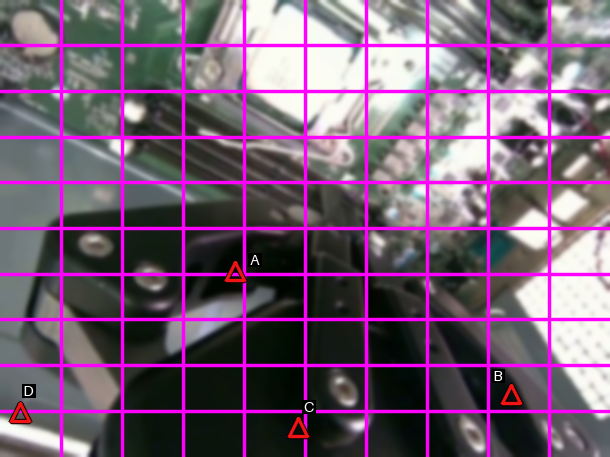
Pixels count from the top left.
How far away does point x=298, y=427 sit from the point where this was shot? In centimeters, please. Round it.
6 centimeters
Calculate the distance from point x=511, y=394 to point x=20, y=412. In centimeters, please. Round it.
12 centimeters
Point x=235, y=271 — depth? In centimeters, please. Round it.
10 centimeters
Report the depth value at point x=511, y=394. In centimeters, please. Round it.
9 centimeters
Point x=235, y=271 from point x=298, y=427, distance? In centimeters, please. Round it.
5 centimeters
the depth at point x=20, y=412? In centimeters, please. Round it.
9 centimeters
